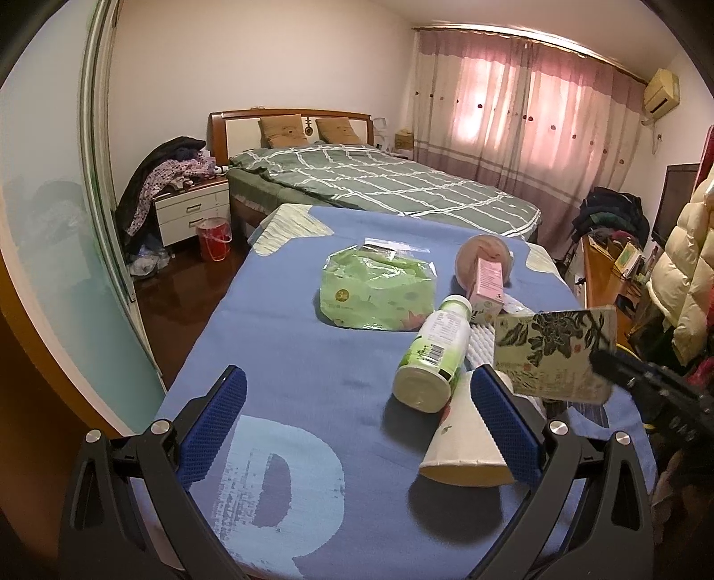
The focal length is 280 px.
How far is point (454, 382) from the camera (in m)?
0.20
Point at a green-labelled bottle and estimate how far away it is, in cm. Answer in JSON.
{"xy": [433, 357], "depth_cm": 21.2}
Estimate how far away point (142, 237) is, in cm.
149.6
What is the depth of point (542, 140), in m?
2.11
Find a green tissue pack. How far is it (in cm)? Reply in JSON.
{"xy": [377, 290], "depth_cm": 33.1}
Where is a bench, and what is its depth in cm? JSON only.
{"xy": [285, 338], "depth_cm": 28.5}
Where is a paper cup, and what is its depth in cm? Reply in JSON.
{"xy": [464, 446], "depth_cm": 15.8}
